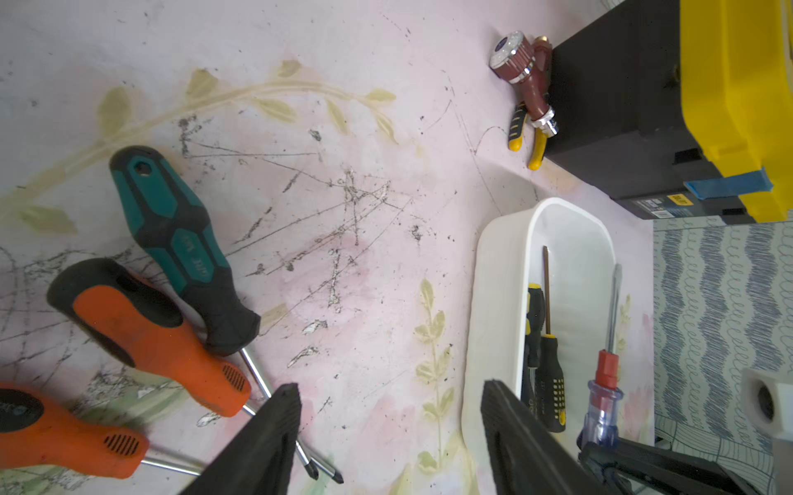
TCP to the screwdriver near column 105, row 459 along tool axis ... 0.010 metres.
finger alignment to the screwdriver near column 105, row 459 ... 0.132 metres to the left, 0.055 metres down.
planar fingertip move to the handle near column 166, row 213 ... 0.107 metres to the left, 0.039 metres up.
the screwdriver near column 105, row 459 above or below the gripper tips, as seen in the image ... Below.
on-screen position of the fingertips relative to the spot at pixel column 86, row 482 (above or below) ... Above.
